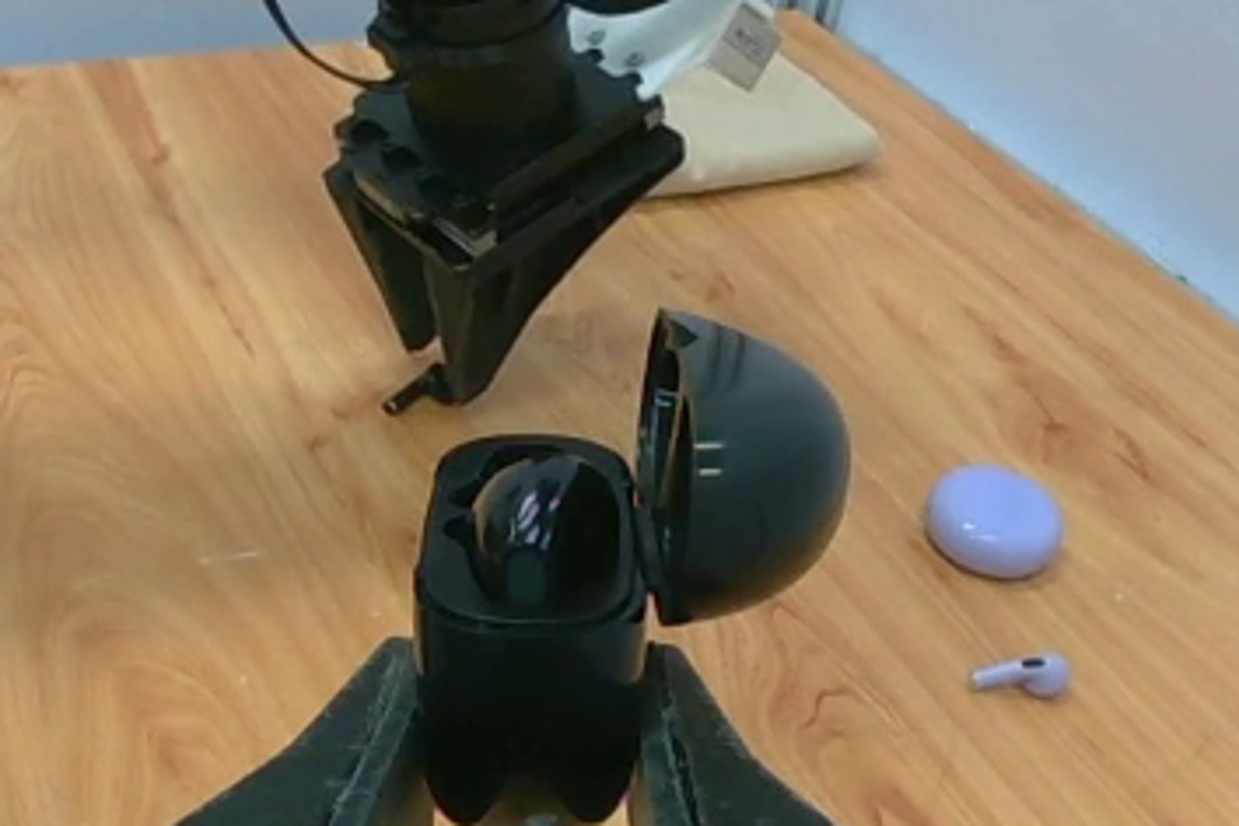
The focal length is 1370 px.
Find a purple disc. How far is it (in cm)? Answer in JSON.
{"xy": [992, 516], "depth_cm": 48.8}
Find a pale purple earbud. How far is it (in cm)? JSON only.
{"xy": [1044, 673], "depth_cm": 44.4}
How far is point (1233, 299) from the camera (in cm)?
69.8
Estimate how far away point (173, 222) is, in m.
0.599
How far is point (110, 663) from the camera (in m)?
0.407
